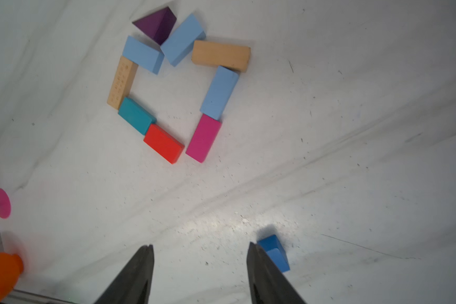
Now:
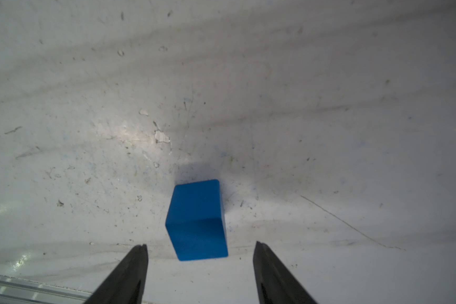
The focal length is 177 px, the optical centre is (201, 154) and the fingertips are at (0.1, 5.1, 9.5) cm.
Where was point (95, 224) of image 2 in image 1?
[222, 273]
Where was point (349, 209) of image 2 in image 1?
[354, 236]
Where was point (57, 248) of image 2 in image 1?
[204, 295]
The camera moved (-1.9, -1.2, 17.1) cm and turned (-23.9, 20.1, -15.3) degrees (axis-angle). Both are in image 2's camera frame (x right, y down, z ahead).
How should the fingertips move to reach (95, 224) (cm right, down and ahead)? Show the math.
In image 1: (222, 273)
Lens distortion: small, but non-square pixels can throw off triangulation
Depth by eye ≈ 13.8 cm
Right of the camera ≈ -8.3 cm
Down from the camera ≈ 5.1 cm
Offset = (right, down, depth) − fingertips = (-8.3, 5.1, 13.8) − (0.1, 5.1, 9.5) = (-8.4, 0.0, 4.3) cm
Between the fingers? no
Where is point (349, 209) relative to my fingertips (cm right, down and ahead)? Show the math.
In image 1: (354, 236)
Lens distortion: small
Corrected for the turn = (354, 236) rotated by (23.9, -20.1, 15.3) degrees = (248, 171)
Disparity in x = 248 − 349 = -101 px
Pixels from centre = 248 − 201 = 47 px
Depth = (focal length × move right − pixels from centre × move ahead) ÷ disparity = (177 × (-1.9) − 47 × 17.1) ÷ (-101) = (-336.3 − 803.7) ÷ (-101) = -1140 ÷ (-101) = 11.3 cm
Right of the camera ≈ 9.5 cm
Down from the camera ≈ 3.3 cm
Offset = (right, down, depth) − fingertips = (9.5, 3.3, 11.3) − (0.1, 5.1, 9.5) = (9.4, -1.8, 1.8) cm
Between the fingers? no
